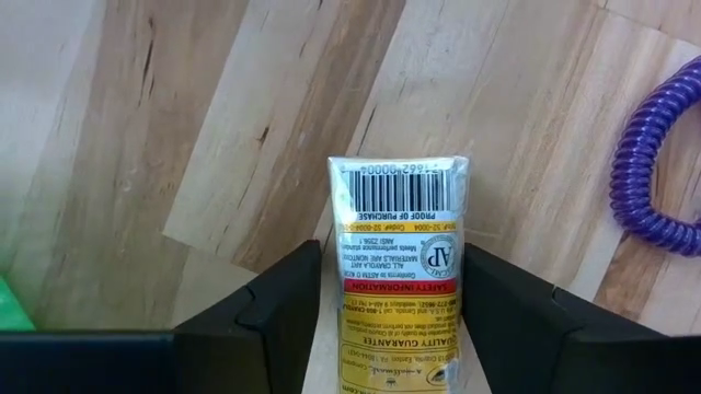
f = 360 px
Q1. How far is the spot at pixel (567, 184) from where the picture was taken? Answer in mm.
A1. The camera is 99 mm from the spot at pixel (567, 184).

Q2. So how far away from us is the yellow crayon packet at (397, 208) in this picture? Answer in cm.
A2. Approximately 8.1 cm.

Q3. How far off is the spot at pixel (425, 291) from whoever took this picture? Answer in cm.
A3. I'd say 8.3 cm.

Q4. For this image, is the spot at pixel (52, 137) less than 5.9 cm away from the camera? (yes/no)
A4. no

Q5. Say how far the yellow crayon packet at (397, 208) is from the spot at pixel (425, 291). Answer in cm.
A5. Roughly 2.1 cm.

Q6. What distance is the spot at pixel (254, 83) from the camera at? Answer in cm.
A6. About 9.8 cm.

